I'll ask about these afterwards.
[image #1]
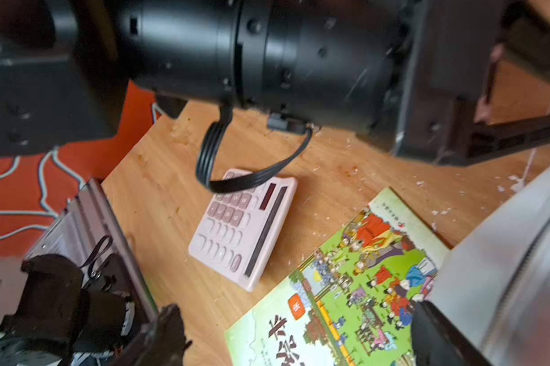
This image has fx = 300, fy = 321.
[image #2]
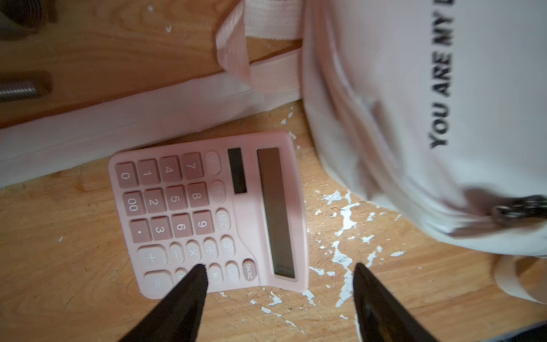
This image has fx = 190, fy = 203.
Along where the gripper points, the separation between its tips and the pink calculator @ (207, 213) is 6cm.
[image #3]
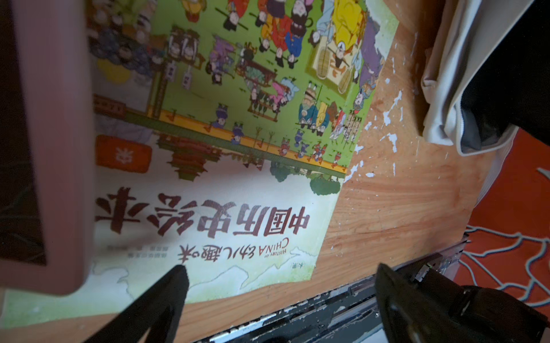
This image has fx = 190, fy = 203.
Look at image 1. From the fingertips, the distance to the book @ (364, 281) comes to 21cm.
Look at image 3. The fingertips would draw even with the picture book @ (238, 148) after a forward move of 5cm.
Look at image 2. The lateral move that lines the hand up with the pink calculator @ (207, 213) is 5cm to the left.
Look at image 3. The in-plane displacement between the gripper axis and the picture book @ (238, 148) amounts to 2cm to the left and 4cm up.
